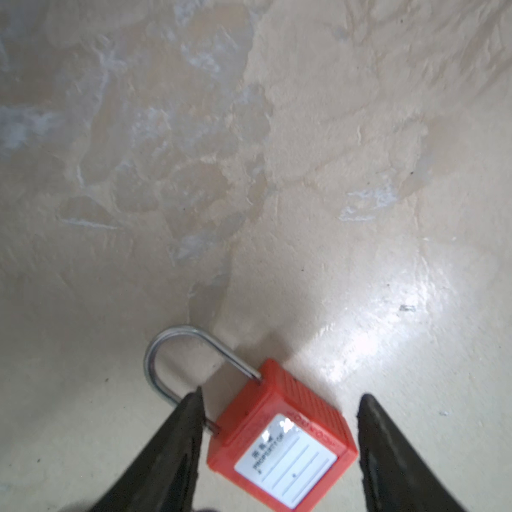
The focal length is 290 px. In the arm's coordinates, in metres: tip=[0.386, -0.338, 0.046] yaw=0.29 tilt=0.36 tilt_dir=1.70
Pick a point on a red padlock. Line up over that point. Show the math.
Red padlock: at (281, 445)
Going straight down, the gripper lands at: (277, 395)
Gap right in the picture ~ 0.002 m
Gap up in the picture ~ -0.018 m
Picture right, in the arm's axes = (cos(yaw), sin(yaw)) = (cos(0.29), sin(0.29)) = (0.958, 0.286)
Picture up, in the arm's axes = (-sin(yaw), cos(yaw)) = (-0.286, 0.958)
Move = gap right * picture right + gap up * picture up = 0.002 * (0.958, 0.286) + (-0.018) * (-0.286, 0.958) = (0.007, -0.017) m
New position = tip + move = (0.386, -0.338) + (0.007, -0.017) = (0.393, -0.355) m
Length of the move = sqrt(0.007**2 + (-0.017)**2) = 0.018 m
Lined up already (within 0.02 m)? 0.018 < 0.02, so yes
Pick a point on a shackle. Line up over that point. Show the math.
Shackle: at (176, 331)
Going straight down, the gripper lands at: (277, 395)
Gap right in the picture ~ -0.040 m
Gap up in the picture ~ 0.016 m
Picture right, in the arm's axes = (cos(yaw), sin(yaw)) = (cos(0.29), sin(0.29)) = (0.958, 0.286)
Picture up, in the arm's axes = (-sin(yaw), cos(yaw)) = (-0.286, 0.958)
Move = gap right * picture right + gap up * picture up = -0.040 * (0.958, 0.286) + 0.016 * (-0.286, 0.958) = (-0.043, 0.004) m
New position = tip + move = (0.386, -0.338) + (-0.043, 0.004) = (0.343, -0.334) m
Length of the move = sqrt((-0.043)**2 + 0.004**2) = 0.043 m
Lined up already (within 0.02 m)? 0.043 >= 0.02, so no
